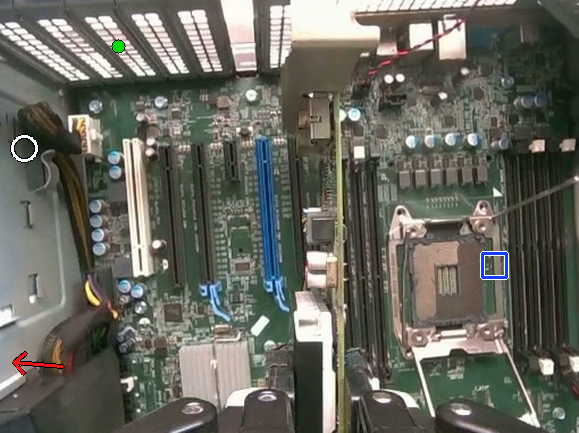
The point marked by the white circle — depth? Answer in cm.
23.2

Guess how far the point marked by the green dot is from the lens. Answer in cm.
22.8

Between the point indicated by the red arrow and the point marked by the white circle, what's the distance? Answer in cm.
10.7

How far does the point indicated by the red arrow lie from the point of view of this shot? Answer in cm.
20.5

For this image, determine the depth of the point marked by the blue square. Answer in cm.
29.8

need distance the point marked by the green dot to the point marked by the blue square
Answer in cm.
26.4

